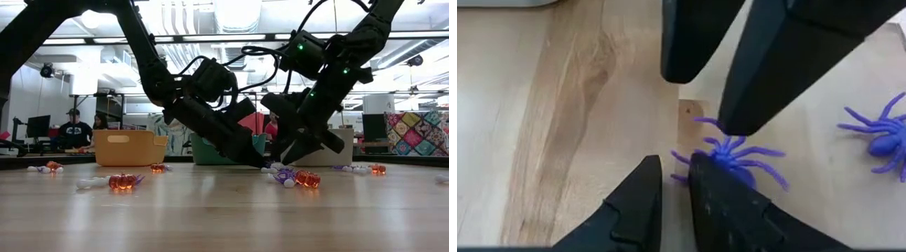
is the purple spider at (734, 158) more right than the gripper fingers
Reply YES or NO. YES.
If I want the jaws centered on the purple spider at (734, 158) vertically in the wrist view, how far up or down do I go (mm)? Digits only. Use signs: + is down. -2
What's the forward offset of the purple spider at (734, 158) from the fingertips along the tool axis (mm)? Digits only. 5
